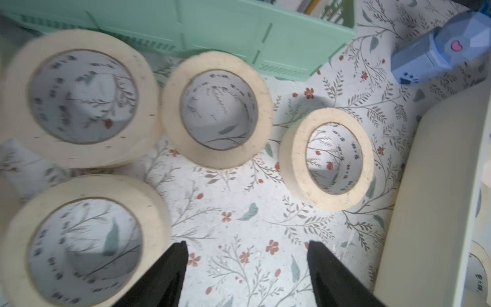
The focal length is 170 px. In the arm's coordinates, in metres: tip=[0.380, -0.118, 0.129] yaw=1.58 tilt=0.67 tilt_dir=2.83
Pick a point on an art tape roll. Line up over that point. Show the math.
Art tape roll: pixel (217, 105)
Where the gripper would land: (222, 214)
Offset right in the picture: about -0.009 m
Offset up in the picture: about 0.123 m
Picture right, in the arm's axes = (cos(yaw), sin(yaw)) = (cos(1.58), sin(1.58)) = (-0.009, 1.000)
Picture up, in the arm's axes = (-sin(yaw), cos(yaw)) = (-1.000, -0.009)
Move = offset right * picture right + offset up * picture up = -0.009 * (-0.009, 1.000) + 0.123 * (-1.000, -0.009) = (-0.123, -0.010) m
Target = tip + move = (0.380, -0.118) + (-0.123, -0.010) = (0.257, -0.128) m
Distance to move = sqrt((-0.123)^2 + (-0.010)^2) = 0.123 m
Lined up before the move (within 0.02 m)? 0.123 >= 0.02, so no
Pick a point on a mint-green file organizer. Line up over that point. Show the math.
Mint-green file organizer: pixel (285, 42)
Where the gripper would land: (222, 214)
Offset right in the picture: about 0.053 m
Offset up in the picture: about 0.167 m
Picture right, in the arm's axes = (cos(yaw), sin(yaw)) = (cos(1.58), sin(1.58)) = (-0.009, 1.000)
Picture up, in the arm's axes = (-sin(yaw), cos(yaw)) = (-1.000, -0.009)
Move = offset right * picture right + offset up * picture up = 0.053 * (-0.009, 1.000) + 0.167 * (-1.000, -0.009) = (-0.167, 0.051) m
Target = tip + move = (0.380, -0.118) + (-0.167, 0.051) = (0.213, -0.067) m
Distance to move = sqrt((-0.167)^2 + 0.051^2) = 0.175 m
Lined up before the move (within 0.02 m)? 0.175 >= 0.02, so no
